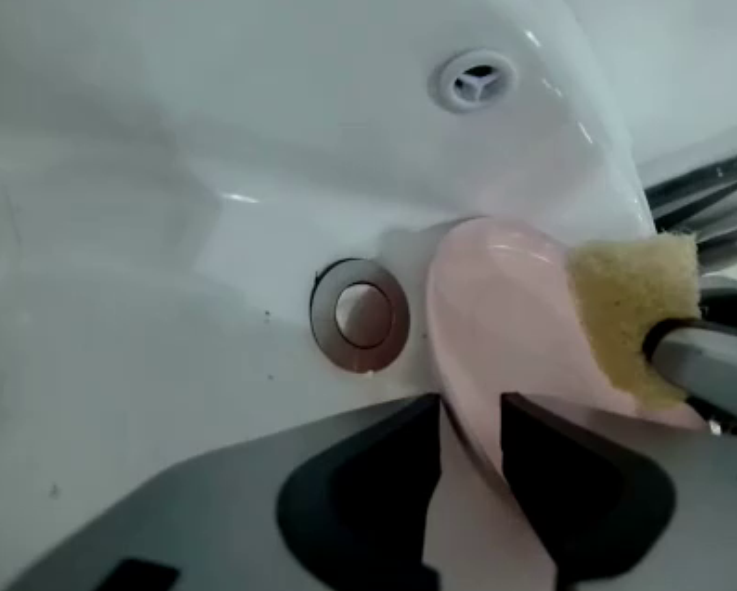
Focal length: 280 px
<question>Say which is more distant from the camera: the sponge near (635, 309) or the spot at pixel (346, 175).</question>
<answer>The spot at pixel (346, 175), it's more distant.</answer>
<question>How far back from the lens is the spot at pixel (251, 125), in m?</question>
<answer>It's 0.092 m away.</answer>
<question>What's the distance from my viewpoint to the spot at pixel (672, 238), in m?</question>
<answer>Its depth is about 0.064 m.</answer>
<question>Distance of the spot at pixel (342, 138) from the lens, in m?</question>
<answer>It's 0.105 m away.</answer>
<question>Would the spot at pixel (689, 300) be more than 0.03 m from the camera in this shot? True or false?</question>
<answer>true</answer>
<question>What's the depth of the spot at pixel (253, 88) in this frame, in m?</question>
<answer>Estimated at 0.078 m.</answer>
<question>Say the depth of the spot at pixel (483, 225). Give it in m.</question>
<answer>0.181 m or so.</answer>
<question>dist the spot at pixel (346, 175) to the sponge near (635, 309), in m?</question>
<answer>roughly 0.143 m</answer>
